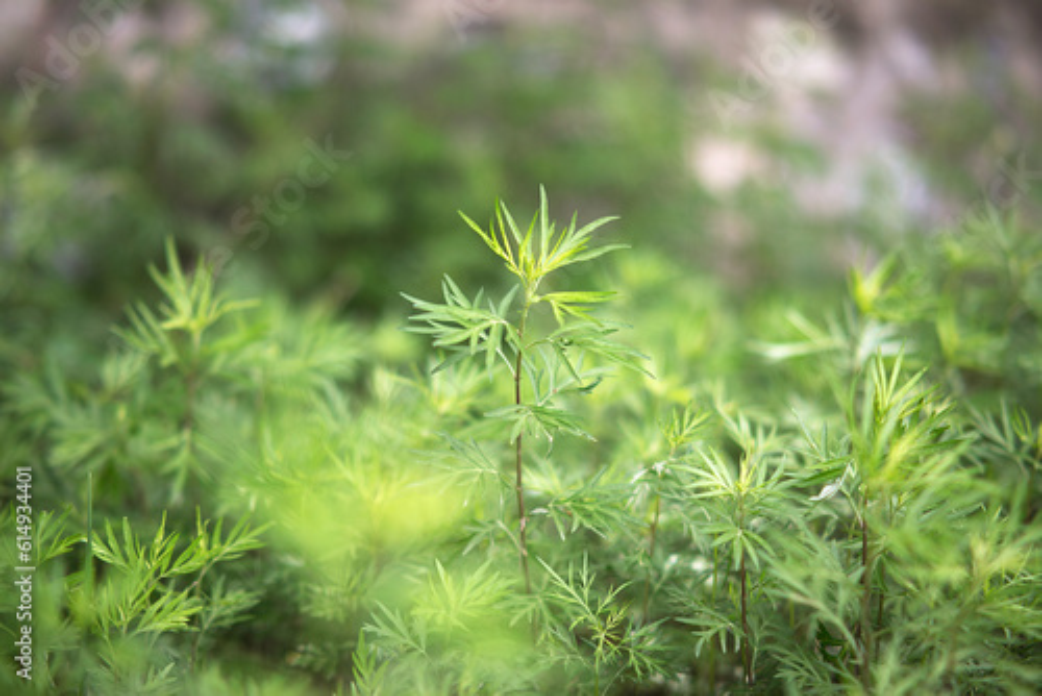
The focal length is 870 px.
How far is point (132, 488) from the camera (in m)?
0.876
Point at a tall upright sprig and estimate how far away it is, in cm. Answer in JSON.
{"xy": [526, 342], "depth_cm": 65.2}
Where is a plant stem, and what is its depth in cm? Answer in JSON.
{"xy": [519, 455], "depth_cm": 65.3}
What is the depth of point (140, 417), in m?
0.855
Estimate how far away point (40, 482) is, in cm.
85.4
